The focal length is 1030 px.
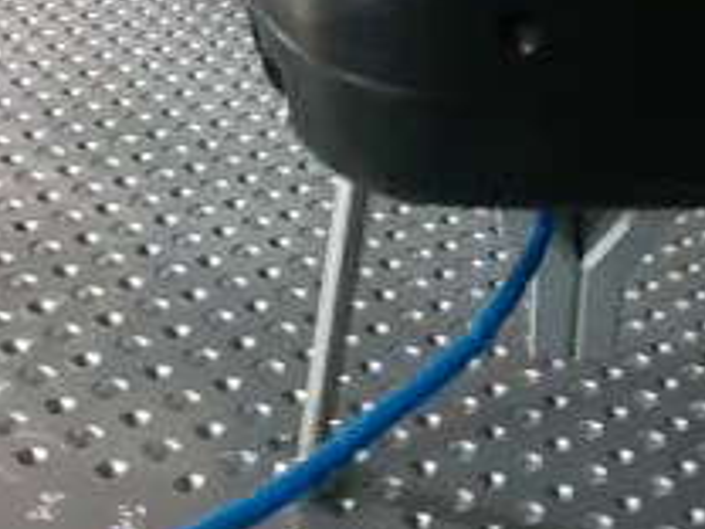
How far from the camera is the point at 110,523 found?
26.2cm

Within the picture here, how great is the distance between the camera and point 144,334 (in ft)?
1.060

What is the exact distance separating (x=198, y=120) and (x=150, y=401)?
0.574ft

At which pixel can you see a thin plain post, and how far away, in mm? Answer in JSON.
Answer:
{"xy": [333, 306], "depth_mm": 247}

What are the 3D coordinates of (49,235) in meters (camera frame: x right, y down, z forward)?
(-0.099, -0.009, 0.360)

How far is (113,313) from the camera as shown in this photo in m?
0.330

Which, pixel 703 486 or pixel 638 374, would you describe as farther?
pixel 638 374

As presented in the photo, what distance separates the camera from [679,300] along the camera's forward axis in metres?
0.381

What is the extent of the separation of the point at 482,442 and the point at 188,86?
23.8cm

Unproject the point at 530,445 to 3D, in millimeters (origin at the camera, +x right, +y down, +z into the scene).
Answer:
(53, 54, 303)

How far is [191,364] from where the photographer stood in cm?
31.8

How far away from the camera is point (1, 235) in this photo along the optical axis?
1.168ft

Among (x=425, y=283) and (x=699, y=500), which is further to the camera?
(x=425, y=283)

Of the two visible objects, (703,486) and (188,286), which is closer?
(703,486)

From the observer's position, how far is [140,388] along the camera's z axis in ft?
0.994

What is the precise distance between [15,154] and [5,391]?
132mm

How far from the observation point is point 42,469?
274 mm

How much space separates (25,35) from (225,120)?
0.350ft
